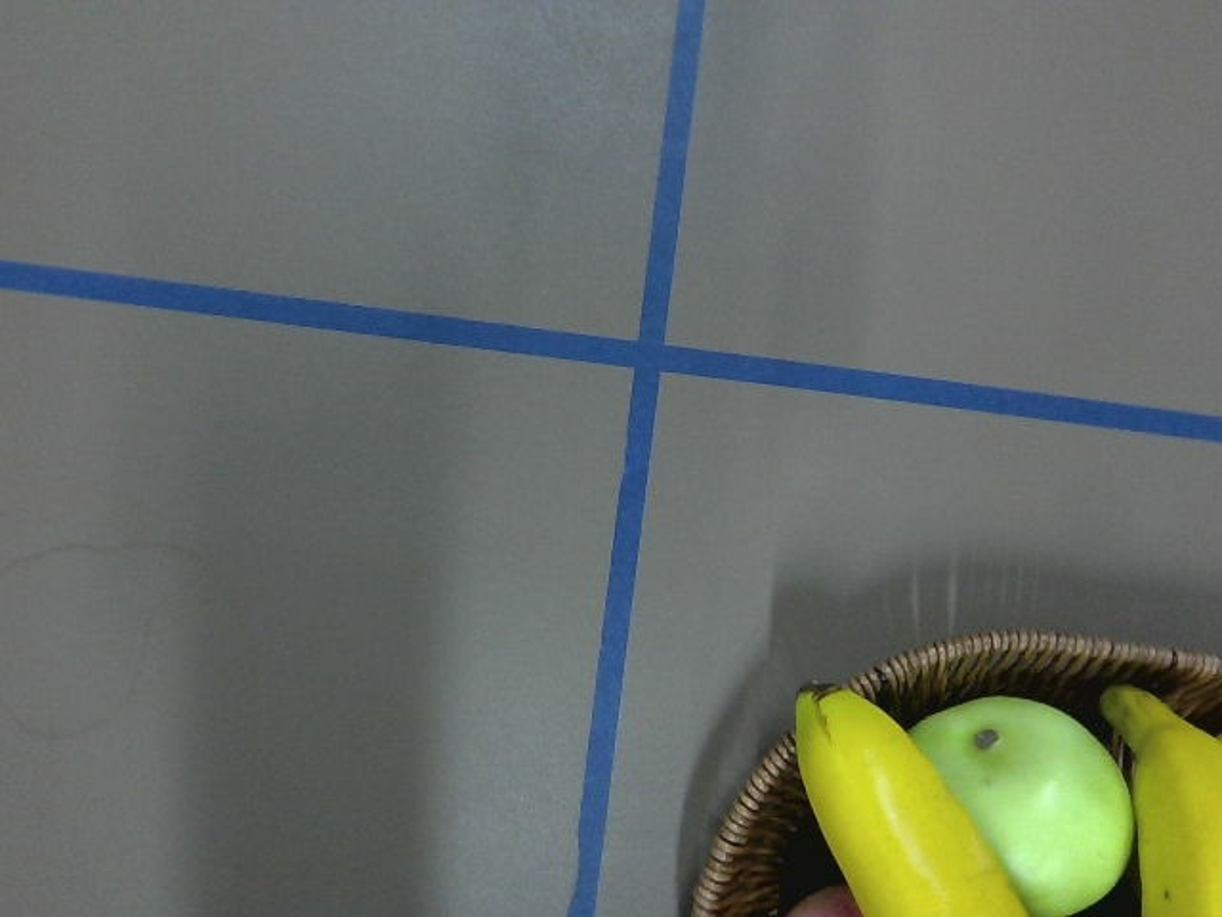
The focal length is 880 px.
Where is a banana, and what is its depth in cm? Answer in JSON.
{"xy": [886, 801], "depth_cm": 25.4}
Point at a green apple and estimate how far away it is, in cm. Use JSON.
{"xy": [1012, 784], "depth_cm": 27.6}
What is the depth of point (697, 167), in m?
0.330
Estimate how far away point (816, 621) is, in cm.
33.6
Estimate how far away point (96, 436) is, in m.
0.316
